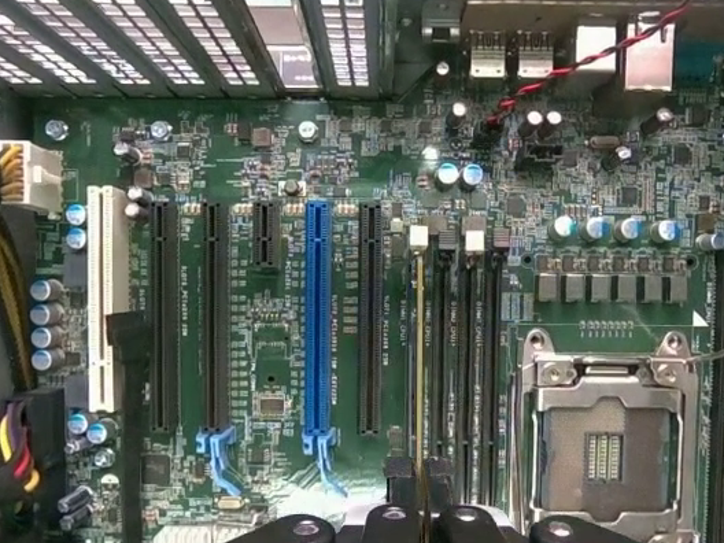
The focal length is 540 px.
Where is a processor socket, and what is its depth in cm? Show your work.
Location: (613, 457)
Edge pixels: (532, 441), (697, 441)
Size in the image = 697 − 532 = 165 px
Physical size ≈ 6.8 cm
Depth = focal length × physical size / size in the image = 540 × 6.8 / 165 = 22.3 cm
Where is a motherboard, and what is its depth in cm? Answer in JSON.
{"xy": [366, 283], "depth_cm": 20.8}
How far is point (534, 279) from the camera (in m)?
0.217
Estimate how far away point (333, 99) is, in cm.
21.6
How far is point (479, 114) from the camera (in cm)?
21.4
